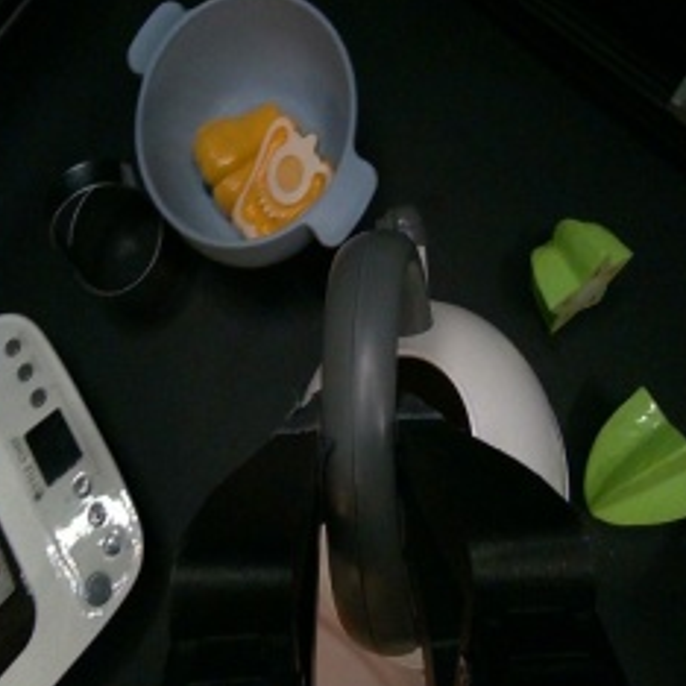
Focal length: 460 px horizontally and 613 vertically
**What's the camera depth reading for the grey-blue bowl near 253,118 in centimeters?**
Its depth is about 30.6 centimeters.

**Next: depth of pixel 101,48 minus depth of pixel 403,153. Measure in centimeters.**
Around 5.9 centimeters, I think.

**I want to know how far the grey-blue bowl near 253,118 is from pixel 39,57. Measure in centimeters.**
Around 22.3 centimeters, point to point.

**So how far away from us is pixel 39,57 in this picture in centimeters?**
Roughly 38.3 centimeters.

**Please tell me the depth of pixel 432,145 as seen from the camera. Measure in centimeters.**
Maybe 31.6 centimeters.

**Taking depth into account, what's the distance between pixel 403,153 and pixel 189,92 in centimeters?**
My estimate is 14.8 centimeters.

